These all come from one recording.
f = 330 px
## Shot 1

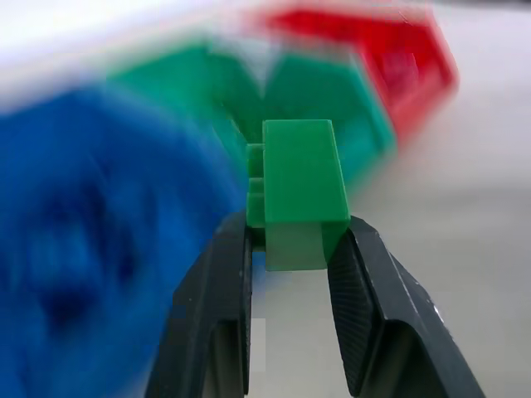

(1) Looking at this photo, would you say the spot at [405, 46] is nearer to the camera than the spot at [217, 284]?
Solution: no
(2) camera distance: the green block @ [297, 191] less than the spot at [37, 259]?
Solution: yes
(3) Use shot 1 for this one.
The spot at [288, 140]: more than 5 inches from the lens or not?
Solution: no
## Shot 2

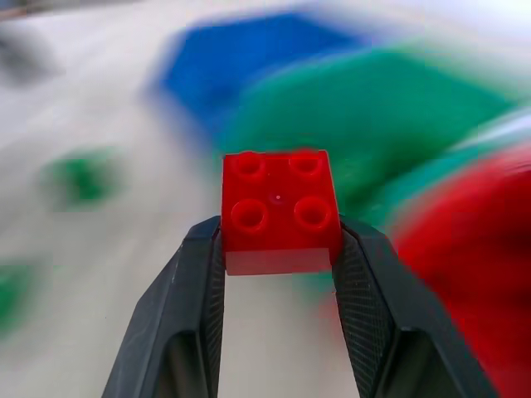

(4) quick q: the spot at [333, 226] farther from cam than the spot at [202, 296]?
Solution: yes
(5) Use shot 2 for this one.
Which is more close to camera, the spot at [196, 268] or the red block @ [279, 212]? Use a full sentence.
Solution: Depth-wise, of the spot at [196, 268] and the red block @ [279, 212], the nearer is the spot at [196, 268].
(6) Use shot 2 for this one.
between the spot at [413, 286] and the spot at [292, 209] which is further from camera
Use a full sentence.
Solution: Of the spot at [413, 286] and the spot at [292, 209], the more distant from the viewpoint is the spot at [292, 209].
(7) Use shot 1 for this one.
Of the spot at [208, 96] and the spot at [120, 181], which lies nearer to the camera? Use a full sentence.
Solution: From the camera's viewpoint, the closer of the spot at [208, 96] and the spot at [120, 181] is the spot at [120, 181].
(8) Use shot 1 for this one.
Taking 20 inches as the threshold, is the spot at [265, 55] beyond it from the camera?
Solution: no
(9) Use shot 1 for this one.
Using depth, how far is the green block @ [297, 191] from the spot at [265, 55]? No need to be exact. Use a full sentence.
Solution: A string stretched from the green block @ [297, 191] to the spot at [265, 55] would measure 8 inches.
